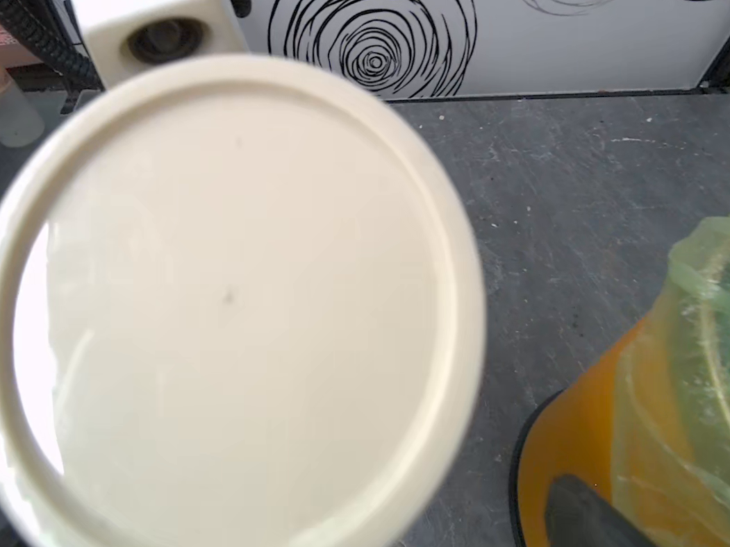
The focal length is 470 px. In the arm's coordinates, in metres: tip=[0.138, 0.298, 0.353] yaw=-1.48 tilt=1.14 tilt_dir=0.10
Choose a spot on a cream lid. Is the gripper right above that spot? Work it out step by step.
Cream lid: pixel (224, 313)
Spot straight below the gripper: (322, 496)
Offset right in the image ~ -0.014 m
Offset up in the image ~ 0.015 m
Image right, in the arm's axes = (cos(yaw), sin(yaw)) = (cos(-1.48), sin(-1.48)) = (0.091, -0.996)
Image up, in the arm's axes = (-sin(yaw), cos(yaw)) = (0.996, 0.091)
Move = offset right * image right + offset up * image up = -0.014 * (0.091, -0.996) + 0.015 * (0.996, 0.091) = (0.014, 0.015) m
Target = tip + move = (0.138, 0.298) + (0.014, 0.015) = (0.152, 0.313) m
Distance to move = sqrt(0.014**2 + 0.015**2) = 0.021 m
Lined up (within 0.02 m)? 0.021 >= 0.02, so no
